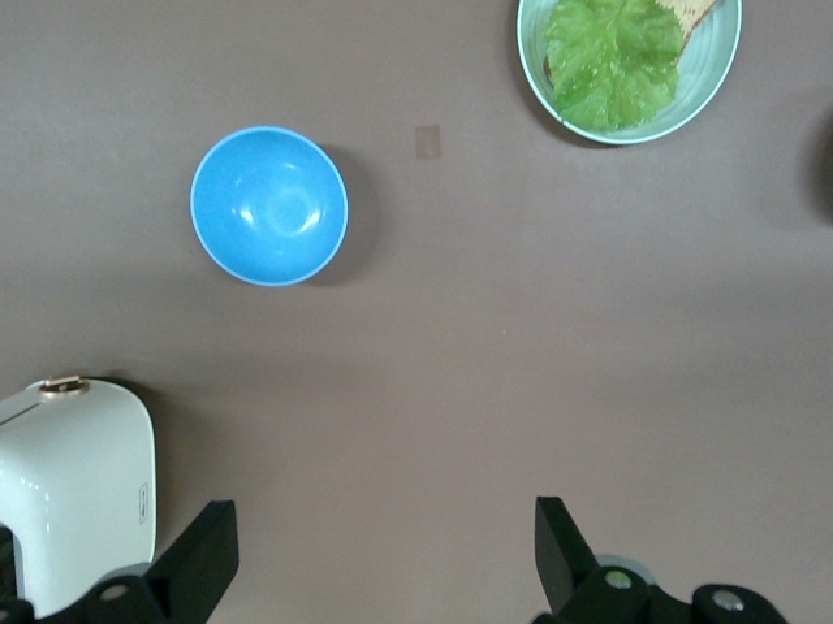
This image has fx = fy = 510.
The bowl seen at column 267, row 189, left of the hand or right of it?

left

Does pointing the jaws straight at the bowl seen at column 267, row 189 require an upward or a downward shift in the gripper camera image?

Up in the wrist-cam view.

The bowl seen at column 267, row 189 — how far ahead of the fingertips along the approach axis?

Roughly 0.32m ahead of the tips.

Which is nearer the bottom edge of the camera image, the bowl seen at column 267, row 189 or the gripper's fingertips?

The gripper's fingertips are closer to the bottom edge than the bowl seen at column 267, row 189.

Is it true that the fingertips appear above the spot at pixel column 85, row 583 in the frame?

Yes.

